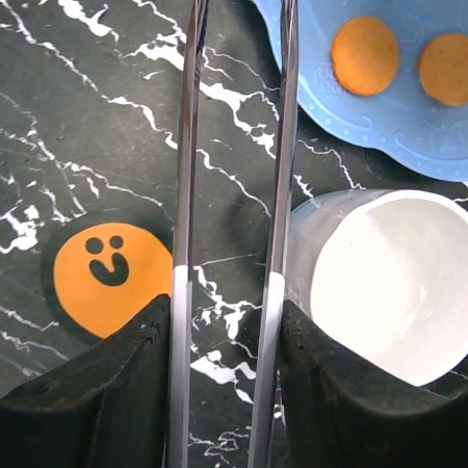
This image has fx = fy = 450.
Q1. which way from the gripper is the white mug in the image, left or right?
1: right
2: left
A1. 1

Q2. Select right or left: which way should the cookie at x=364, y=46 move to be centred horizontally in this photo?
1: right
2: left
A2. 2

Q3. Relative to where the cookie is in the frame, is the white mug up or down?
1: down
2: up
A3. 1

